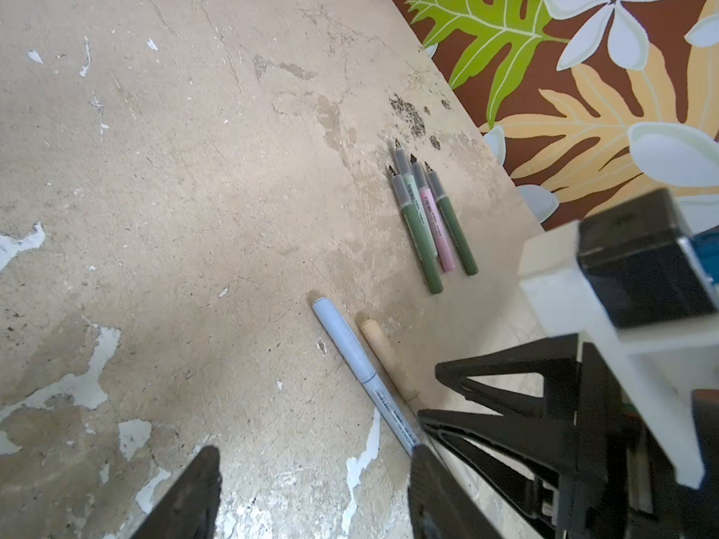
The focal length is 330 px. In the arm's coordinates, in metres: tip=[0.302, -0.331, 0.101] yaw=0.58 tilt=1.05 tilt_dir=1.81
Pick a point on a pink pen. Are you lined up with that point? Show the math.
Pink pen: at (444, 247)
Spot straight below the gripper: (222, 470)
Gap right in the image ≈ 0.189 m
Gap up in the image ≈ 0.172 m
Image right, in the arm's axes = (cos(yaw), sin(yaw)) = (cos(0.58), sin(0.58)) = (0.836, 0.548)
Image up, in the arm's axes = (-sin(yaw), cos(yaw)) = (-0.548, 0.836)
Move = gap right × image right + gap up × image up = 0.189 × (0.836, 0.548) + 0.172 × (-0.548, 0.836) = (0.064, 0.247) m
Goal = tip + move = (0.302, -0.331) + (0.064, 0.247) = (0.366, -0.084) m
Distance to move = √(0.064² + 0.247²) = 0.255 m
Lined up (within 0.02 m)? 0.255 ≥ 0.02, so no
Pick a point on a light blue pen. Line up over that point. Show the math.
Light blue pen: at (335, 325)
Spot straight below the gripper: (222, 470)
Gap right in the image ≈ 0.062 m
Gap up in the image ≈ 0.076 m
Image right, in the arm's axes = (cos(yaw), sin(yaw)) = (cos(0.58), sin(0.58)) = (0.836, 0.548)
Image up, in the arm's axes = (-sin(yaw), cos(yaw)) = (-0.548, 0.836)
Move = gap right × image right + gap up × image up = 0.062 × (0.836, 0.548) + 0.076 × (-0.548, 0.836) = (0.010, 0.098) m
Goal = tip + move = (0.302, -0.331) + (0.010, 0.098) = (0.312, -0.233) m
Distance to move = √(0.010² + 0.098²) = 0.099 m
Lined up to begin with (within 0.02 m)? 0.099 ≥ 0.02, so no
